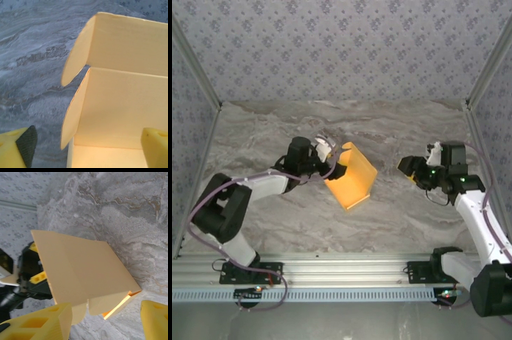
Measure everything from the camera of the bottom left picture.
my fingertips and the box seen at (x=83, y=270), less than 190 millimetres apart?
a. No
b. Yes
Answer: b. Yes
